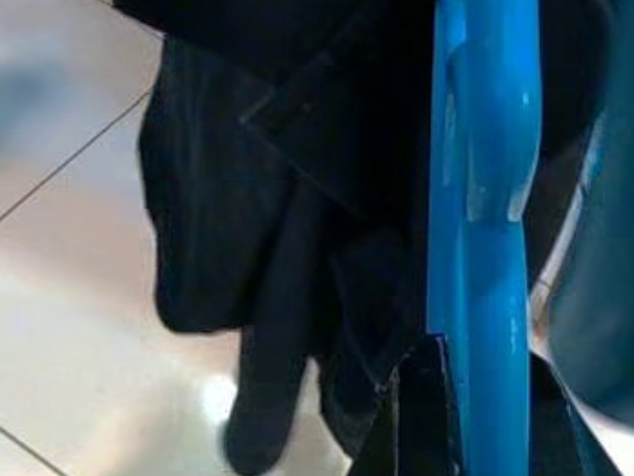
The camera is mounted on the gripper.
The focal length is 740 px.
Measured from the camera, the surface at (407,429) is 8.0 centimeters away.
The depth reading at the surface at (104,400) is 87.9 centimeters.
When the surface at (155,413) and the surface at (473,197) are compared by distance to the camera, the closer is the surface at (473,197).
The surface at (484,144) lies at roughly 6.9 centimeters from the camera.
